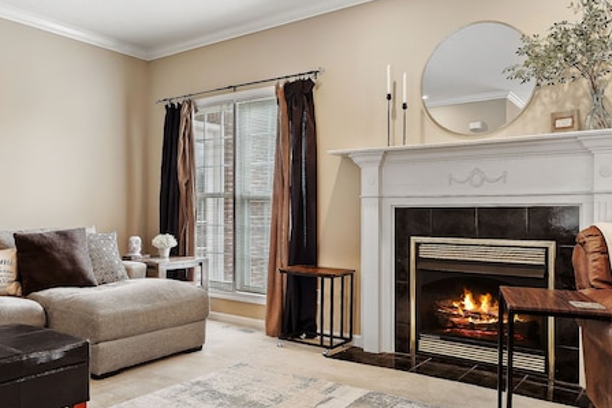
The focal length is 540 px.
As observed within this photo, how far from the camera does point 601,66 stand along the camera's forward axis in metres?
3.41

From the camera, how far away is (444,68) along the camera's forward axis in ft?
12.9

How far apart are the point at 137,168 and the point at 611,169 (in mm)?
4227

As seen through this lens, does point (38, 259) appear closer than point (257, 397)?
No

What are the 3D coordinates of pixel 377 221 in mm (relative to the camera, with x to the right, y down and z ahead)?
(530, 134, 4097)

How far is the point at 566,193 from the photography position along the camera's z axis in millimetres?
3448

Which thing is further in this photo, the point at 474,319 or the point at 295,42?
the point at 295,42

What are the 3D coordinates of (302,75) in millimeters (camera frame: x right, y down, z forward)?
(-36, -1085, 4570)

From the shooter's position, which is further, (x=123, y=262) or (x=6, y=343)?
(x=123, y=262)

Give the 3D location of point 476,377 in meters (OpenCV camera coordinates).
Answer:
(1.08, 1.11, 3.54)

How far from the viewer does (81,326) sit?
11.0ft

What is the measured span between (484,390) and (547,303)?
117 cm

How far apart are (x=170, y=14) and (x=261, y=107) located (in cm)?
114

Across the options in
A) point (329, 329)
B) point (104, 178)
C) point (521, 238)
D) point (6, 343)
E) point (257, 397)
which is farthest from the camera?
point (104, 178)

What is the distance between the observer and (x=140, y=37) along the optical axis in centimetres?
520

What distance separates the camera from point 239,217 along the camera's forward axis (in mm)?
5110

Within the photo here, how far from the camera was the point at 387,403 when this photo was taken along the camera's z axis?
301 cm

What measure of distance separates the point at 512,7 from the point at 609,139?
3.66 ft

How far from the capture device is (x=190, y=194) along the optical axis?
207 inches

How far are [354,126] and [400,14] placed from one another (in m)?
0.89

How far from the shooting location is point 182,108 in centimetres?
530

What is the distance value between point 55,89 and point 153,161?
49.9 inches

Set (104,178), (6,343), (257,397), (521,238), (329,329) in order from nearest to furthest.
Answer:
(6,343) < (257,397) < (521,238) < (329,329) < (104,178)
